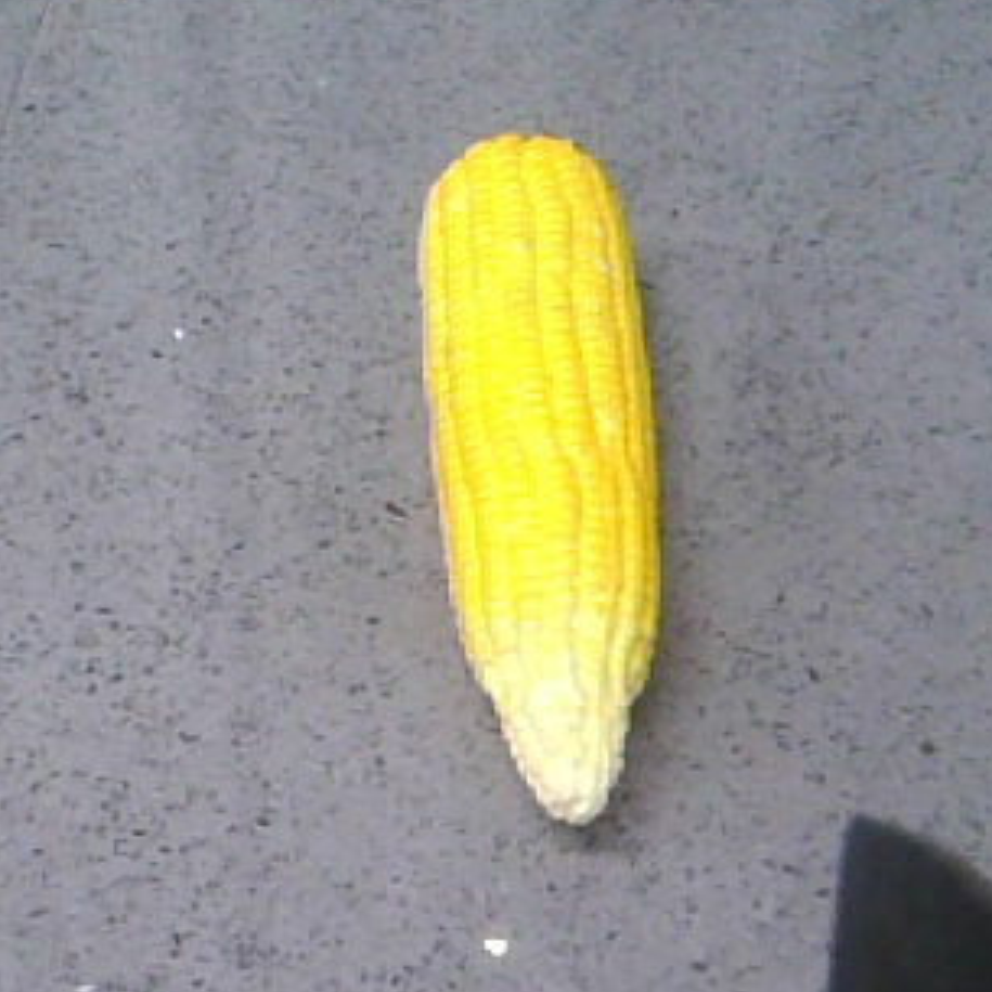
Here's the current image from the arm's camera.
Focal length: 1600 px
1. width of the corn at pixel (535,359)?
About 0.046 m.
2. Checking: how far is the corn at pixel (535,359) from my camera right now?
About 0.340 m.
